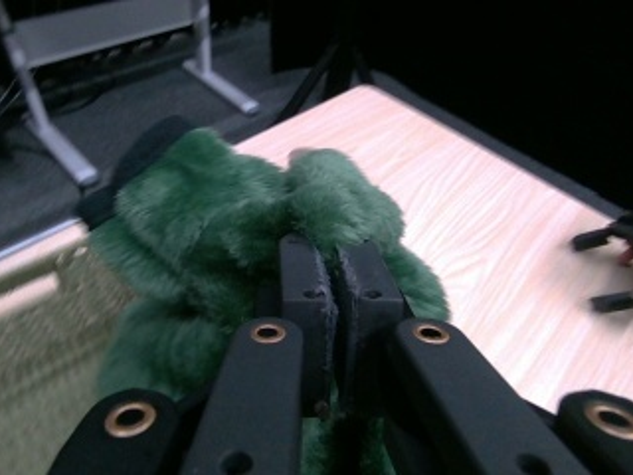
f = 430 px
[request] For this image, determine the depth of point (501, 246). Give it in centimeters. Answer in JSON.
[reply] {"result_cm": 57.1}
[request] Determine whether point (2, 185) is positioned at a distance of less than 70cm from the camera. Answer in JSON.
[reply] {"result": false}
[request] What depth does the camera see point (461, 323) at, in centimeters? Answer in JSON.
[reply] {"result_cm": 48.1}
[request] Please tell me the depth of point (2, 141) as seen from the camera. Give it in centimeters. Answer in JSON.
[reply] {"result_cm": 125.6}
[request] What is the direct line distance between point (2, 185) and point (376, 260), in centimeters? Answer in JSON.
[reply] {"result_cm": 169.6}
